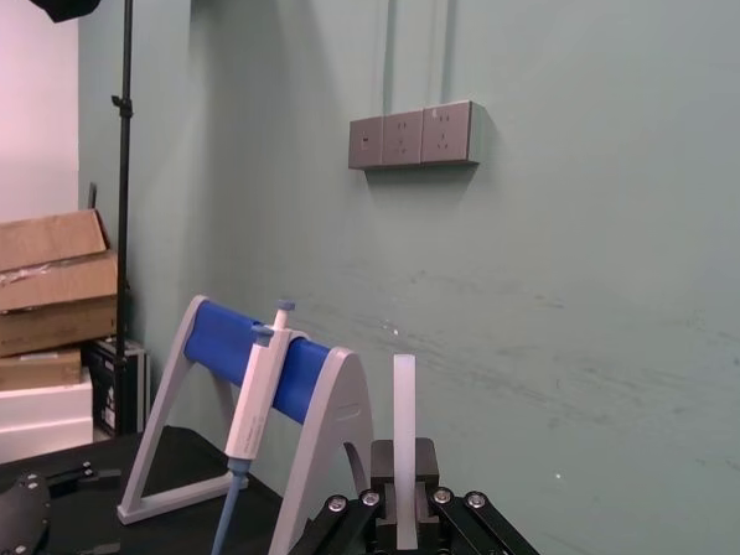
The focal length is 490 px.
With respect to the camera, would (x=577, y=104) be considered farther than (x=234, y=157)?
No

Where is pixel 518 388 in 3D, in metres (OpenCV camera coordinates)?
(0.213, 0.159, 0.697)

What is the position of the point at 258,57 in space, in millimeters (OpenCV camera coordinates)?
(-264, -521, 1151)

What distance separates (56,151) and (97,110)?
337mm

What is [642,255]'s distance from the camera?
57.9 centimetres

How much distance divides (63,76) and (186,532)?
2.353 metres

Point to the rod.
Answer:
(405,406)

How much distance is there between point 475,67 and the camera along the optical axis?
0.735 m

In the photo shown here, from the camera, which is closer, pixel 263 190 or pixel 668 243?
pixel 668 243

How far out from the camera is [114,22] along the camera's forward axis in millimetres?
1903

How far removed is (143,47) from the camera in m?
1.652

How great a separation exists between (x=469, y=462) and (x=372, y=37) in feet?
2.471

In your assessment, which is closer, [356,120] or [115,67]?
[356,120]

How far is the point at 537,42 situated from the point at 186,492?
2.512ft

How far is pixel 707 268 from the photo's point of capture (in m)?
0.533

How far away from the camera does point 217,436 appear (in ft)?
4.541

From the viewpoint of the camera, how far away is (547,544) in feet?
2.199

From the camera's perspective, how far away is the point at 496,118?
0.713 m
